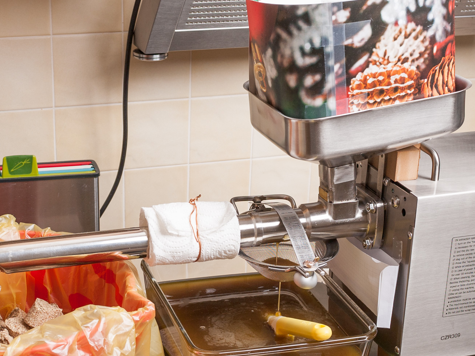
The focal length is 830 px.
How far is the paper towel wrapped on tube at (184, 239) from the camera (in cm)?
89.9
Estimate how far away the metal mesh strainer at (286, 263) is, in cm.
99.7
